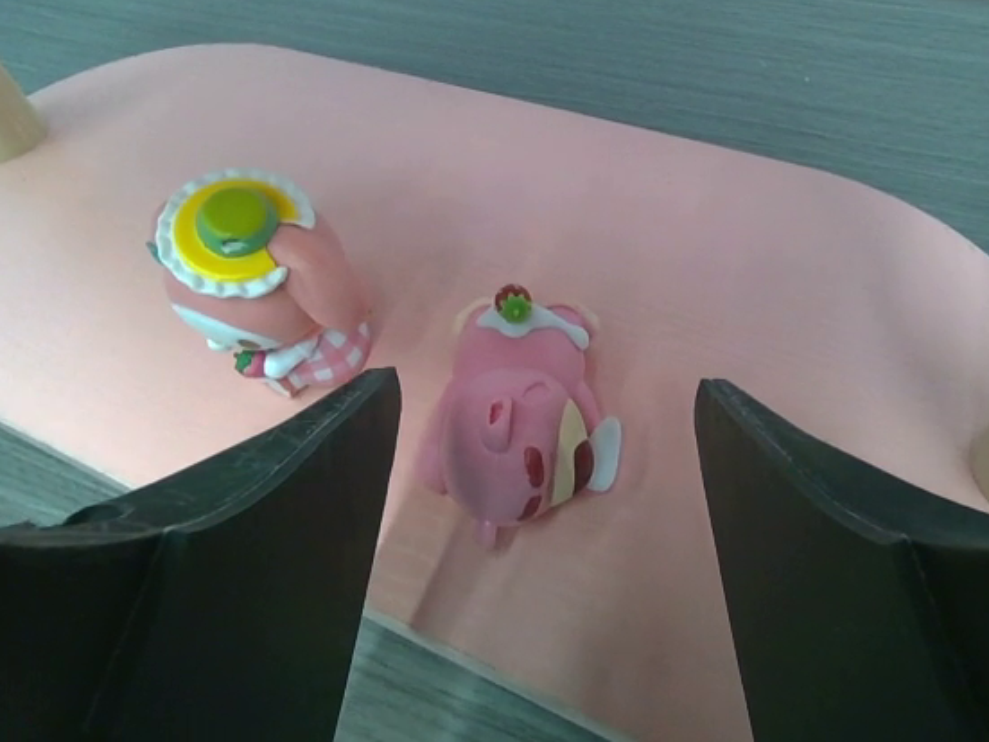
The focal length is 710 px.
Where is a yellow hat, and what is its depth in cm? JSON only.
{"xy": [216, 229], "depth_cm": 14.8}
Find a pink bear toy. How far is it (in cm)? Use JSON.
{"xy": [519, 437], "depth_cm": 14.0}
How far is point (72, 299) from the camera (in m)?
0.22
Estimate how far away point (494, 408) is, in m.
0.14
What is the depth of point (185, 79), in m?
0.29
